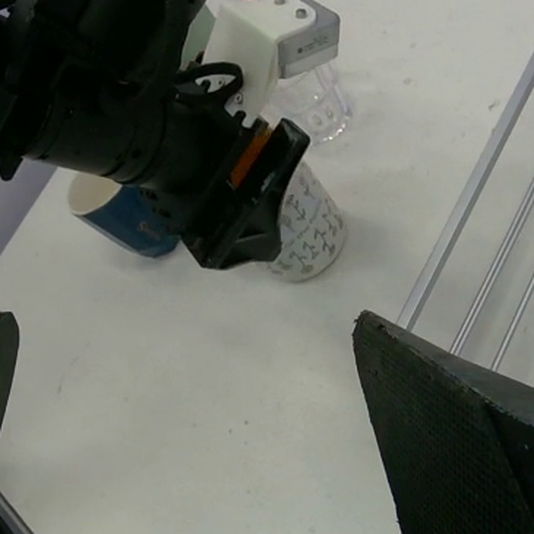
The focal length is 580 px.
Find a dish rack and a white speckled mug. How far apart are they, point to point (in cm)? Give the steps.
Dish rack: pixel (528, 287), depth ≈ 38.9 cm
White speckled mug: pixel (313, 233), depth ≈ 45.7 cm
Gap across the image ≈ 13.8 cm
Depth gap = 45.7 - 38.9 = 6.8 cm
Distance = √(gap across the image² + depth gap²) = √(13.8² + 6.8²) = 15.4 cm
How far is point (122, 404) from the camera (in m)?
0.547
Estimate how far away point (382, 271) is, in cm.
46.2
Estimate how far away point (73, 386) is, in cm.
59.6
